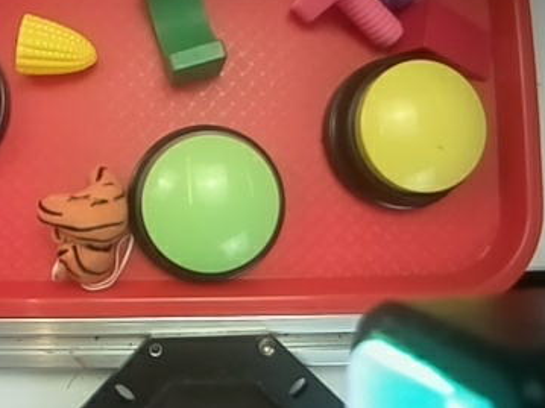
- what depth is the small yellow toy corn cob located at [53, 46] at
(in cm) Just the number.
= 24.7
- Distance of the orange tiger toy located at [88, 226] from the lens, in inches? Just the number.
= 9.1
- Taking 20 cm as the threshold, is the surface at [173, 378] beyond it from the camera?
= Yes
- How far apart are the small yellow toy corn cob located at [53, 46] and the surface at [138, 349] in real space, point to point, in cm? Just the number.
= 17.0
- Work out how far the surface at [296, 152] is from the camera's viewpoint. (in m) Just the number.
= 0.298
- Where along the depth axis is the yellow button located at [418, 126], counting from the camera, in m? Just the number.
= 0.282
